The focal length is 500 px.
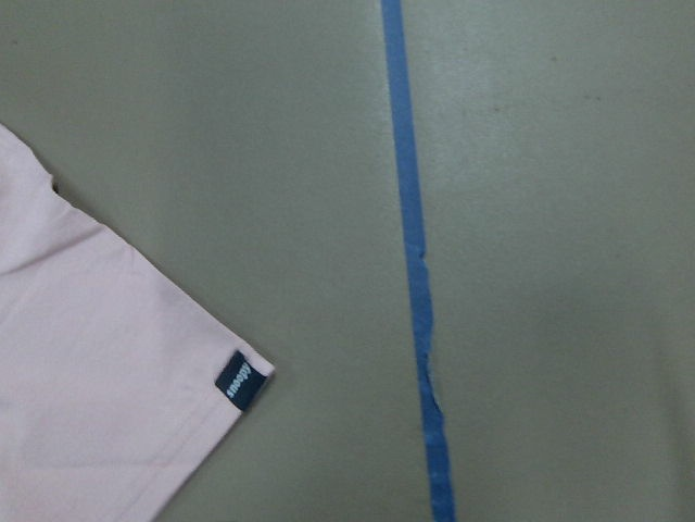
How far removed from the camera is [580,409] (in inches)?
8.56

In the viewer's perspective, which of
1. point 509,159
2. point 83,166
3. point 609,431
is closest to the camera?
point 609,431

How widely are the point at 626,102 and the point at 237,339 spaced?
0.218 metres

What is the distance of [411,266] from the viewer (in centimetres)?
23.8

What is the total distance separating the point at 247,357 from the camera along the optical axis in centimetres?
23.9

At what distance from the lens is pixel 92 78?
27.9 centimetres

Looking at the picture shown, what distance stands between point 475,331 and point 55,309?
20.9 centimetres

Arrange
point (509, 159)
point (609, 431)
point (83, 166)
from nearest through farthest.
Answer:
point (609, 431)
point (509, 159)
point (83, 166)

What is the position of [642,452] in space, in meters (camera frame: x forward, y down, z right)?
(0.211, 0.082, 0.124)

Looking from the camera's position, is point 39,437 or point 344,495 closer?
point 344,495

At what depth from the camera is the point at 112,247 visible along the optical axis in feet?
0.850

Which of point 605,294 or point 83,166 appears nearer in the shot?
point 605,294

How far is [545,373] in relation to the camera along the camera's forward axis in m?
0.222

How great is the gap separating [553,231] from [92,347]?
230 millimetres

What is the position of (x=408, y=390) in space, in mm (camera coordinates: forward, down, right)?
(228, 60, 27)

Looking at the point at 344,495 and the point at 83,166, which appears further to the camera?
the point at 83,166

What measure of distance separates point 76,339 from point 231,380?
84mm

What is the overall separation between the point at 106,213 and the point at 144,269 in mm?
38

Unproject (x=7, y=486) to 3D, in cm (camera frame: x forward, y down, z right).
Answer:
(24.1, 11.0, -16.5)

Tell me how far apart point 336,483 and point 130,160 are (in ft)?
0.633

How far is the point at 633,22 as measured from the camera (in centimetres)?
24.6

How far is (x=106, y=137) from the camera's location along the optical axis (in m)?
0.271

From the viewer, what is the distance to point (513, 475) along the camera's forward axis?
0.709 ft
